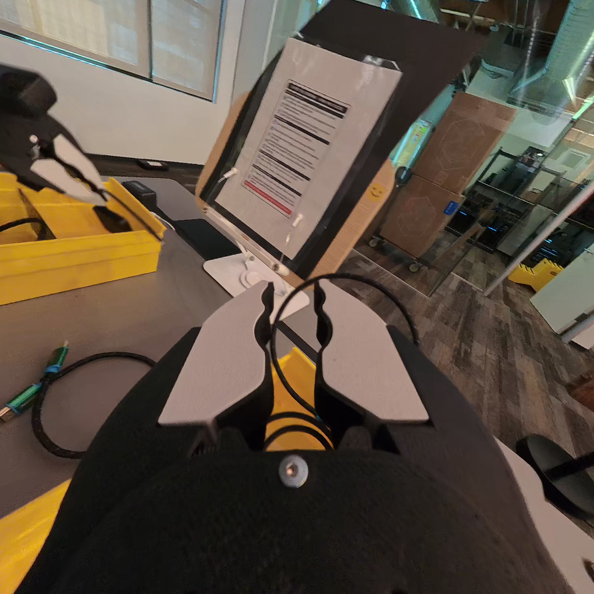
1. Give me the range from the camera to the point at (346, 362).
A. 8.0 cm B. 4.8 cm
A
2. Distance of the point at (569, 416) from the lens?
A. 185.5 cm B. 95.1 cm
A
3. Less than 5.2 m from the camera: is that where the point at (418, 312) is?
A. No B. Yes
B
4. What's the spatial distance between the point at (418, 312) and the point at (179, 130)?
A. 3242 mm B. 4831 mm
A
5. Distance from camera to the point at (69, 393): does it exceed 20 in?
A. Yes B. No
B
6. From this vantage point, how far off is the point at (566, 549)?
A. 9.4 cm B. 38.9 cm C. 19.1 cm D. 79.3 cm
B
